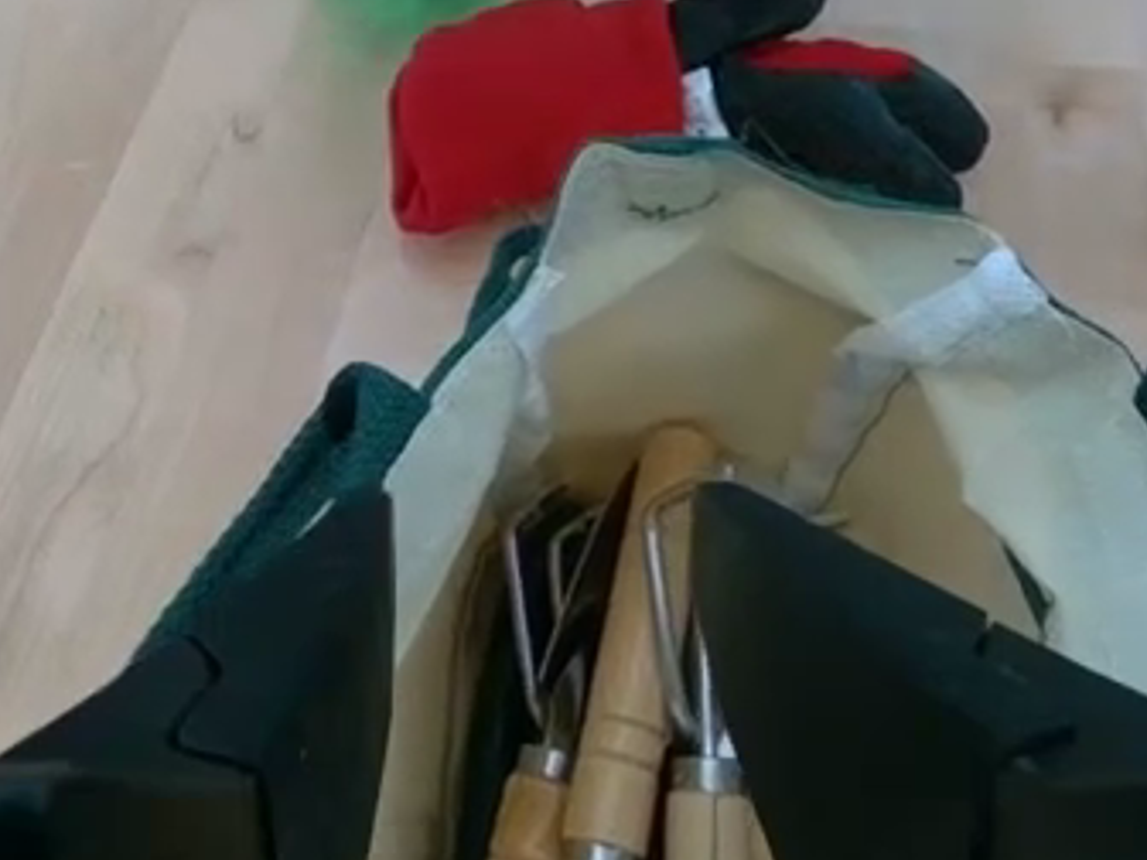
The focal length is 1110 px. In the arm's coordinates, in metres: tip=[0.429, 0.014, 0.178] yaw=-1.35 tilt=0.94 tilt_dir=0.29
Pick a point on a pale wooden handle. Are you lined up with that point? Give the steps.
Pale wooden handle: pixel (708, 817)
Spot straight below the gripper: (549, 789)
Offset right in the picture ≈ 0.029 m
Offset up in the picture ≈ -0.007 m
Picture right, in the arm's axes = (cos(yaw), sin(yaw)) = (cos(-1.35), sin(-1.35)) = (0.219, -0.976)
Picture up, in the arm's axes = (-sin(yaw), cos(yaw)) = (0.976, 0.219)
Move = offset right × picture right + offset up × picture up = 0.029 × (0.219, -0.976) + (-0.007) × (0.976, 0.219) = (0.000, -0.030) m
New position = tip + move = (0.429, 0.014) + (0.000, -0.030) = (0.429, -0.016) m
Distance to move = √(0.000² + (-0.030)²) = 0.030 m
Lined up (within 0.02 m)? 0.030 ≥ 0.02, so no
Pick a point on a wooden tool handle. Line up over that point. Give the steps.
Wooden tool handle: pixel (622, 718)
Spot straight below the gripper: (549, 789)
Offset right in the picture ≈ 0.015 m
Offset up in the picture ≈ 0.010 m
Picture right, in the arm's axes = (cos(yaw), sin(yaw)) = (cos(-1.35), sin(-1.35)) = (0.219, -0.976)
Picture up, in the arm's axes = (-sin(yaw), cos(yaw)) = (0.976, 0.219)
Move = offset right × picture right + offset up × picture up = 0.015 × (0.219, -0.976) + 0.010 × (0.976, 0.219) = (0.013, -0.012) m
New position = tip + move = (0.429, 0.014) + (0.013, -0.012) = (0.442, 0.002) m
Distance to move = √(0.013² + (-0.012)²) = 0.018 m
Lined up before moving (within 0.02 m)? 0.018 < 0.02, so yes
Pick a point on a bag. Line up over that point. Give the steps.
Bag: pixel (1131, 472)
Spot straight below the gripper: (549, 789)
Offset right in the picture ≈ 0.083 m
Offset up in the picture ≈ 0.023 m
Picture right, in the arm's axes = (cos(yaw), sin(yaw)) = (cos(-1.35), sin(-1.35)) = (0.219, -0.976)
Picture up, in the arm's axes = (-sin(yaw), cos(yaw)) = (0.976, 0.219)
Move = offset right × picture right + offset up × picture up = 0.083 × (0.219, -0.976) + 0.023 × (0.976, 0.219) = (0.041, -0.076) m
New position = tip + move = (0.429, 0.014) + (0.041, -0.076) = (0.470, -0.062) m
Distance to move = √(0.041² + (-0.076)²) = 0.086 m
Lined up before moving (within 0.02 m)? 0.086 ≥ 0.02, so no
